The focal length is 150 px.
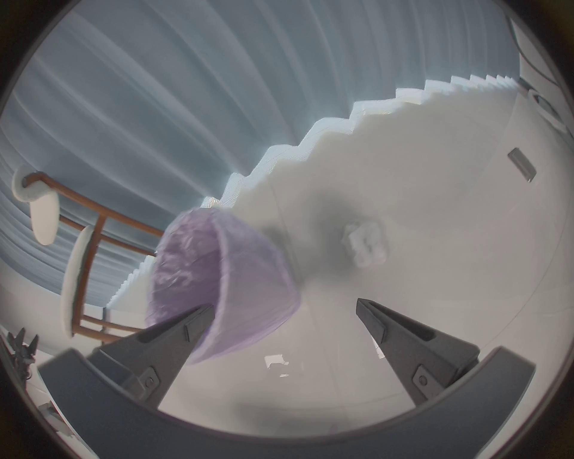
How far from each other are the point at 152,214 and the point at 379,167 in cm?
92.0

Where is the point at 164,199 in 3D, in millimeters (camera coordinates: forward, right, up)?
(530, -502, 121)

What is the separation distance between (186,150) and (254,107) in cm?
26.6

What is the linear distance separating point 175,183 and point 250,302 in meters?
0.63

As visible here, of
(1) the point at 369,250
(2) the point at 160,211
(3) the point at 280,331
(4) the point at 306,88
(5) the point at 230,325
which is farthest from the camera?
(2) the point at 160,211

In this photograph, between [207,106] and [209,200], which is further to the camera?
[209,200]

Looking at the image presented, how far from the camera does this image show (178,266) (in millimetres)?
255

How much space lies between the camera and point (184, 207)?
608 millimetres

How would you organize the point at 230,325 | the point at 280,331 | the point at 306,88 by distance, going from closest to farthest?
1. the point at 230,325
2. the point at 280,331
3. the point at 306,88

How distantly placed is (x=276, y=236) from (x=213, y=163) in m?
0.36

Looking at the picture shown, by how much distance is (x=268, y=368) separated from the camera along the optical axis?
295 mm

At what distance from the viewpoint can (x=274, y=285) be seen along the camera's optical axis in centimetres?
18.7

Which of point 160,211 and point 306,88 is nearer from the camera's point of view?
point 306,88

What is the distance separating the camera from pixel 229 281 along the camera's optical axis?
0.15 metres

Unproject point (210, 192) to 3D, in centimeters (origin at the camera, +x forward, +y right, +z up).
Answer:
(56.3, -29.9, 14.4)

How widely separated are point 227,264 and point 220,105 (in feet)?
1.53

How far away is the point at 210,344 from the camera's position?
0.13 metres

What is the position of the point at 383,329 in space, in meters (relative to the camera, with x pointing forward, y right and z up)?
(0.062, 0.049, -0.051)

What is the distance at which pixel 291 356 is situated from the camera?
28.7 cm

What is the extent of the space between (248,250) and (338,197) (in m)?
0.31

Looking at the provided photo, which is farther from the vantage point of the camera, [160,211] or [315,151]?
[160,211]

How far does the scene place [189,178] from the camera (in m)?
0.48

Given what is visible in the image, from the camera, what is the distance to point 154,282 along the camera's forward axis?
8.99 inches
